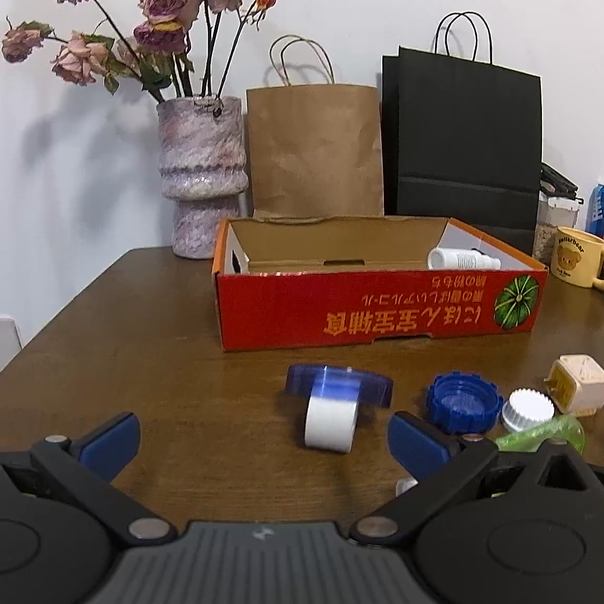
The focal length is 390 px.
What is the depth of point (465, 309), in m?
0.325
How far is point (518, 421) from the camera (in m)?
0.214
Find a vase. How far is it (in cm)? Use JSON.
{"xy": [202, 132], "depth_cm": 47.8}
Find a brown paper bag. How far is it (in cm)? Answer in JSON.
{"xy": [314, 136], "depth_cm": 53.4}
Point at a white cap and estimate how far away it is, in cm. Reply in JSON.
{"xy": [526, 409], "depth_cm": 21.6}
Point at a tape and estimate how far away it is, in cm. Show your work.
Pixel: (332, 419)
Endpoints: (305, 419), (355, 427)
Apparent span = √((355 − 305)² + (427 − 419)²) = 51 px
Real span ≈ 2.7 cm
Distance from the camera = focal length × real span / apparent span = 390 × 2.7 / 51 = 20.6 cm
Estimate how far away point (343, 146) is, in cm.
53.2
